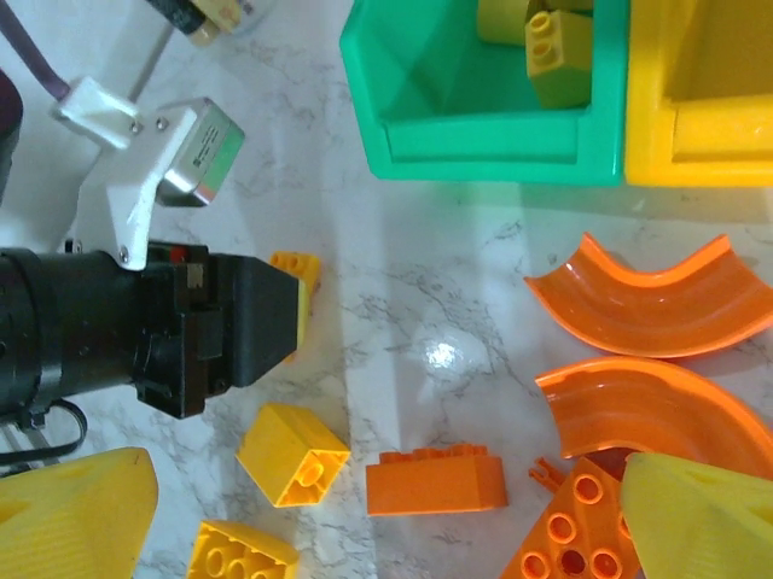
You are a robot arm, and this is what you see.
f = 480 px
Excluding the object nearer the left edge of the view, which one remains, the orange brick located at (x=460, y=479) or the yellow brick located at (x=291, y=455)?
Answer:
the orange brick
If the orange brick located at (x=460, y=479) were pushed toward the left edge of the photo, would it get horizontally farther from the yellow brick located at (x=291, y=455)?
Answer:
no
